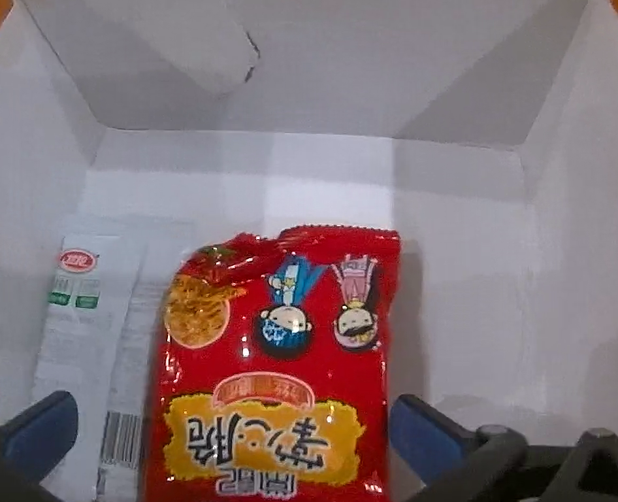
[INFO] red cartoon bag position in the image: (276,359)
[INFO] white packet pixel: (100,326)
